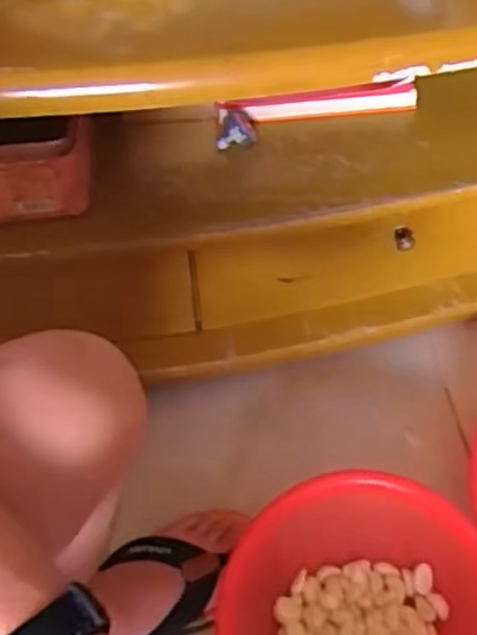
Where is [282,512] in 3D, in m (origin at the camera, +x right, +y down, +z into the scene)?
(0.049, 0.195, 0.827)

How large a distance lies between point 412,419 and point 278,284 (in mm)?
245

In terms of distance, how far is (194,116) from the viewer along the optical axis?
2.868ft

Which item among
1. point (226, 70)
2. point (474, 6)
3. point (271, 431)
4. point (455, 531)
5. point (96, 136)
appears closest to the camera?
point (226, 70)

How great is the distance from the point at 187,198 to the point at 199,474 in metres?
0.379

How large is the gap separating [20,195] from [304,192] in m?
0.286

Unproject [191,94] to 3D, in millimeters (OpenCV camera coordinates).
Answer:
(-38, -180, 594)

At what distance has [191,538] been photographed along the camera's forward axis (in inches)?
33.66

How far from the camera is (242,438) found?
1.010 meters

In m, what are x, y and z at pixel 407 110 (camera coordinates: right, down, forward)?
(0.209, -0.255, 0.892)

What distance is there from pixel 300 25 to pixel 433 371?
541 mm

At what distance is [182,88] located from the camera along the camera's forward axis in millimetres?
590

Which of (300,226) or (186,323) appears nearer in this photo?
(300,226)

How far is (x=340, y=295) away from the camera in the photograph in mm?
926

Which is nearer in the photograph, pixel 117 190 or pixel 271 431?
pixel 117 190

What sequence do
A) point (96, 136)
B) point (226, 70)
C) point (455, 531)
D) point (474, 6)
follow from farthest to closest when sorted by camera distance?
1. point (96, 136)
2. point (455, 531)
3. point (474, 6)
4. point (226, 70)

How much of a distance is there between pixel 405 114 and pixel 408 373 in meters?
0.351

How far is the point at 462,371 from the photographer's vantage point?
105.4cm

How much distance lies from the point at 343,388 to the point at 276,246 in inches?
11.10

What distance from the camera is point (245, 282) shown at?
86.5 cm

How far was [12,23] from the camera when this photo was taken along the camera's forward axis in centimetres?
65.9

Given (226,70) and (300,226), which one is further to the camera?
(300,226)

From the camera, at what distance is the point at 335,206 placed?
0.781m
